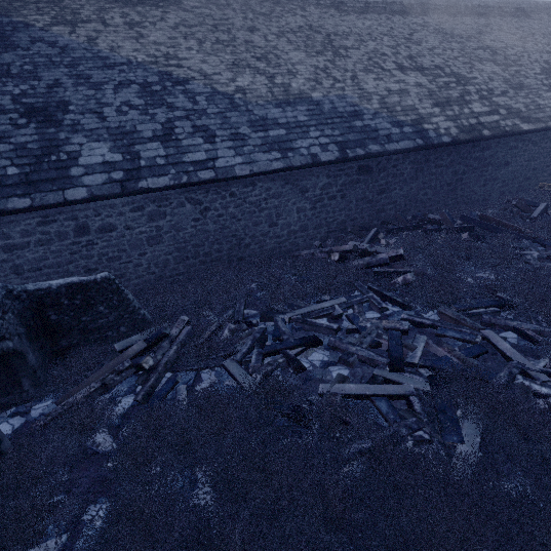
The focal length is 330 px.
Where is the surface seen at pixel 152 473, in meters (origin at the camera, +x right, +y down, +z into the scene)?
(-1.53, 2.46, 4.00)

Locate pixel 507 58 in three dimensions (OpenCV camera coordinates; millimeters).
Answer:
(10810, -10075, 15651)

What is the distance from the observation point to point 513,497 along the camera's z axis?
3167 mm

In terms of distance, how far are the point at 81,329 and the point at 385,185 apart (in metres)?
9.86

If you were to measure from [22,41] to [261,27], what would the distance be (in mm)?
7697

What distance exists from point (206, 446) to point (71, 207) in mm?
6540

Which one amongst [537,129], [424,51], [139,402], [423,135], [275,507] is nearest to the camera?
[275,507]

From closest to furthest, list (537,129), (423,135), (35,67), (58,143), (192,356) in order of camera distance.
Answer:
(192,356) < (58,143) < (35,67) < (423,135) < (537,129)

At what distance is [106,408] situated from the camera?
16.5 ft

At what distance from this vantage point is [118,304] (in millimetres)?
6374

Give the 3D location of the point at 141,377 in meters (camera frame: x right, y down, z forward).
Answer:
(-2.32, 1.76, 5.62)

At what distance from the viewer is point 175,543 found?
113 inches

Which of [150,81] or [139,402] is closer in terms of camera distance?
[139,402]

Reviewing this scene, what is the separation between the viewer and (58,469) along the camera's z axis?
3.94 metres

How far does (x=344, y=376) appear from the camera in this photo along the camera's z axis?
201 inches

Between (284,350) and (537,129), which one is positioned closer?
(284,350)

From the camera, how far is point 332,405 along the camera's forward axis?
4.51 m

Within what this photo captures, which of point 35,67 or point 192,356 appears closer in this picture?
point 192,356

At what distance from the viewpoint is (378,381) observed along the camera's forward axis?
4965mm

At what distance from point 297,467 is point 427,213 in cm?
1063

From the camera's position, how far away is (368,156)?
34.2 ft

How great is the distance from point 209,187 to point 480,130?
1030cm

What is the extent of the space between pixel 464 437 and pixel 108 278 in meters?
6.17
